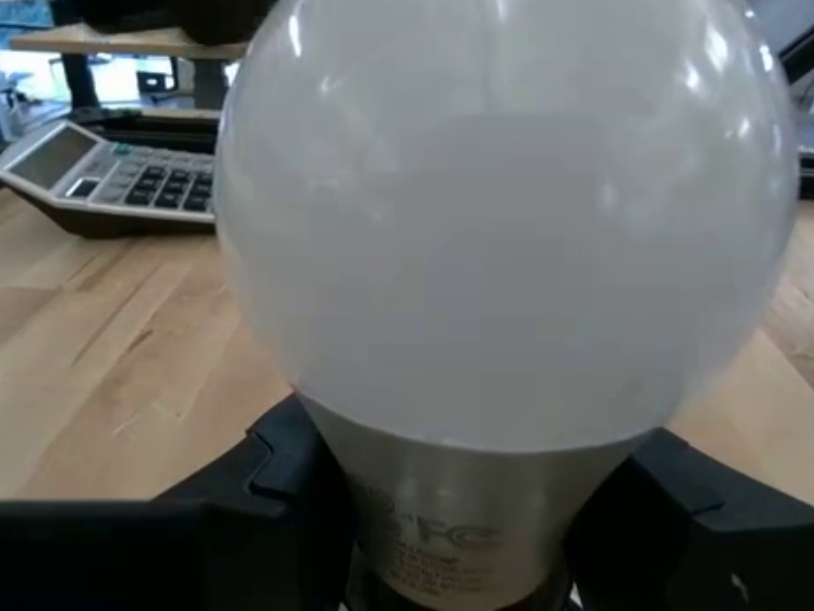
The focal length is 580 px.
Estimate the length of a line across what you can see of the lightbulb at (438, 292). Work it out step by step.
Real size ≈ 5.3 cm
Edges: (236, 292), (770, 292)
Apparent size = 770 - 236 = 534 px
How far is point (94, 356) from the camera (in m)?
0.21
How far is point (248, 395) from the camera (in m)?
0.20
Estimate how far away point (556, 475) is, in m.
0.06
